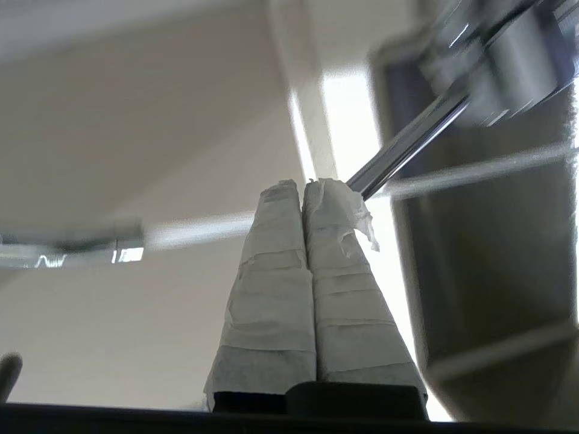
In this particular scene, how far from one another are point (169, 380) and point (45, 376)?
0.185 metres

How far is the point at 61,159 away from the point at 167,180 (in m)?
0.143

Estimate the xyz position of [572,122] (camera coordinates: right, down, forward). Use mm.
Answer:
(291, -98, 421)

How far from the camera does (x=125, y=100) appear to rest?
0.500 m

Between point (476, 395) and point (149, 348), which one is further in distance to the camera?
point (149, 348)

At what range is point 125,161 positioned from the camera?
20.41 inches

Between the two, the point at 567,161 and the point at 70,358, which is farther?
the point at 70,358

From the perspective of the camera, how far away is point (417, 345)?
498mm

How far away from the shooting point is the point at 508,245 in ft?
1.565

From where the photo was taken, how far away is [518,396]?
1.461 feet

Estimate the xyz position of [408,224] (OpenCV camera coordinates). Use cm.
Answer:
(13.3, 0.9, 45.4)

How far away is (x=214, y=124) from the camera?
52.9 centimetres

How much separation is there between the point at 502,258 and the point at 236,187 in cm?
35.2

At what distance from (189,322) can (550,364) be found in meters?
0.471

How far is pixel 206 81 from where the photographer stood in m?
0.513

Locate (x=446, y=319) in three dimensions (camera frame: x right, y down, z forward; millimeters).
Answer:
(189, 124, 487)

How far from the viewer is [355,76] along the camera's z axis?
0.418 metres

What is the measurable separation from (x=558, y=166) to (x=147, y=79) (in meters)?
0.502

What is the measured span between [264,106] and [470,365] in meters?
0.421

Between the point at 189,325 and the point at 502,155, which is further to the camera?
the point at 189,325

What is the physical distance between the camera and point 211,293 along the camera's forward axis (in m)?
0.590
